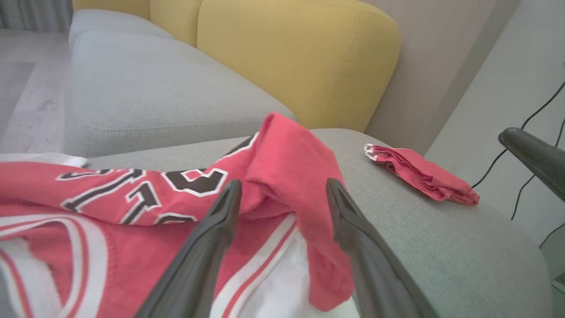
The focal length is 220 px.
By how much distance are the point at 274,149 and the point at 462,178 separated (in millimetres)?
1104

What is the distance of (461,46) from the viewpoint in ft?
2.028

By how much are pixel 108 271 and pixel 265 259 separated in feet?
0.360

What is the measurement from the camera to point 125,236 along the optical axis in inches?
6.06

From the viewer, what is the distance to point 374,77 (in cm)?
69.4

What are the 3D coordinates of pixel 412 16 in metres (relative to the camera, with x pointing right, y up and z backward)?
(0.433, 0.514, -0.700)

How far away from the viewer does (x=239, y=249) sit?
0.182 m

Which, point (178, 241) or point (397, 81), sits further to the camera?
point (397, 81)

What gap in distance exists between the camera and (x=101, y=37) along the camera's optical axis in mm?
849

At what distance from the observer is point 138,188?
0.163m

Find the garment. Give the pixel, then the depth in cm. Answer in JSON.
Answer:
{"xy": [286, 146], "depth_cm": 11.3}

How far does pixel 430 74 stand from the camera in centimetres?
69.2

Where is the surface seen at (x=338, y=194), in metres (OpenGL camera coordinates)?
(0.024, -0.011, -0.092)

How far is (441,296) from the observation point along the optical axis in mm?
207

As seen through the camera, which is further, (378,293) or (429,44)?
(429,44)

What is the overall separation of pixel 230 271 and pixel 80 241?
0.105 metres

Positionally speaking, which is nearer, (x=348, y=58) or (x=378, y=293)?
(x=378, y=293)

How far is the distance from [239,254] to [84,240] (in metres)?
0.109
